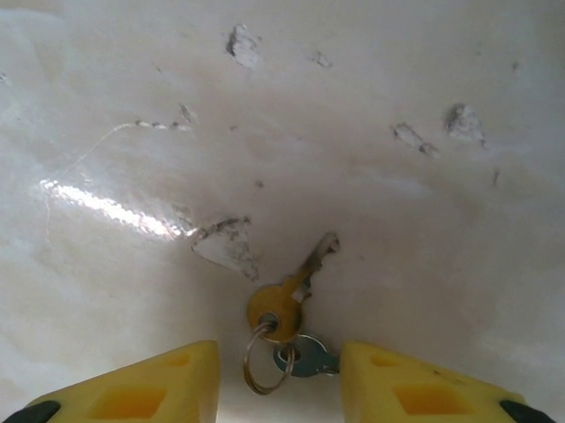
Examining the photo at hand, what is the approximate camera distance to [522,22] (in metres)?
0.074

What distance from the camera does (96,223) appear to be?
91 millimetres

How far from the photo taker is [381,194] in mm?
85

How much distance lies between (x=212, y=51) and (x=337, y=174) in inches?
1.42

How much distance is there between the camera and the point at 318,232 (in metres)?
0.088

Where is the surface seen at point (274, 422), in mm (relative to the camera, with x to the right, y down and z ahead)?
(-2, 56, 103)

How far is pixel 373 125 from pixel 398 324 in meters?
0.047

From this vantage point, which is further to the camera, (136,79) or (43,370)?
(43,370)

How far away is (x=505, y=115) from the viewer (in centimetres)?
7.9

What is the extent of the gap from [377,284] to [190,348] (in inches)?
1.74

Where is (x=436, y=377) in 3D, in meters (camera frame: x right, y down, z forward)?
(0.028, 0.030, 0.072)

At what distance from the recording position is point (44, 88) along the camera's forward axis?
0.272 ft

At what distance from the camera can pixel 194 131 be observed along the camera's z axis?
0.274 ft

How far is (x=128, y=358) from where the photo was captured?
3.94 inches

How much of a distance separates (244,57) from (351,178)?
0.033 metres

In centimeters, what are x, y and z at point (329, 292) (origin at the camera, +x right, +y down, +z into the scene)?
(1.1, 1.9, 9.2)

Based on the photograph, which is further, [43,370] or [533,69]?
[43,370]

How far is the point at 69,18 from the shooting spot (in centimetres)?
7.9

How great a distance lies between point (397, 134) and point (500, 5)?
30mm

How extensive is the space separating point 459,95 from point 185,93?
5.6 cm
